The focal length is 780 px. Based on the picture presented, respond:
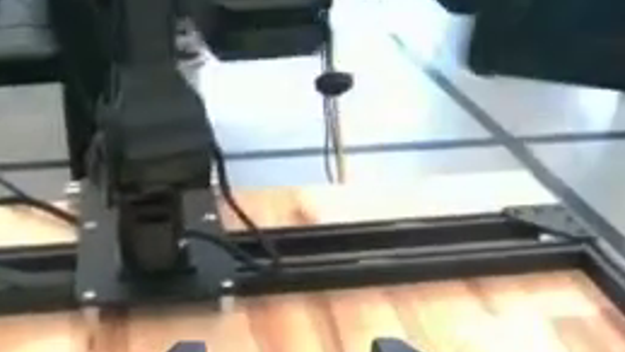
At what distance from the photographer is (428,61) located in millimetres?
3899

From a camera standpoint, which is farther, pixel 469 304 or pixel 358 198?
pixel 358 198

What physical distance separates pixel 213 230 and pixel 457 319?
0.21m

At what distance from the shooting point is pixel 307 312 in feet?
2.01

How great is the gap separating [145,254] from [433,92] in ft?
9.96

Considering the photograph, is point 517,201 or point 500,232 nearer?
point 500,232

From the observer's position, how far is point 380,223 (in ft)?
2.33

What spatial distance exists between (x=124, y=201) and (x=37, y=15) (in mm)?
617

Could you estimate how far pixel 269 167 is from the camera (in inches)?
110.54

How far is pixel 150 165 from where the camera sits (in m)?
0.55

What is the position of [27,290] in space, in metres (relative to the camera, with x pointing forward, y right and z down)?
(0.581, -0.221, 0.088)

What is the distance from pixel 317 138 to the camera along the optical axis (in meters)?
3.04

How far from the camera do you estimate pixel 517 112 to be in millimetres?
3361

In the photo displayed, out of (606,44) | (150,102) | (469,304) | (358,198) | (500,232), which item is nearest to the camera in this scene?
(606,44)

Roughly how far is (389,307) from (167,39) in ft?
0.89

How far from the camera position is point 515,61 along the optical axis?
167mm

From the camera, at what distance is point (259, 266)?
63.4 cm

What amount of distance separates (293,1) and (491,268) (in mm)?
542

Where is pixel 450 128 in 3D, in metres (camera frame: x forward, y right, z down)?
(3.186, 0.526, -0.177)

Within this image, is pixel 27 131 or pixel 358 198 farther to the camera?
pixel 27 131

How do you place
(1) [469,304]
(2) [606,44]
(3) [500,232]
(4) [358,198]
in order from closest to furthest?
(2) [606,44]
(1) [469,304]
(3) [500,232]
(4) [358,198]

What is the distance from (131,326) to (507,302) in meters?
0.30

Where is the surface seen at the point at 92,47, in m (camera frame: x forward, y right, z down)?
(1.030, -0.294, -0.171)
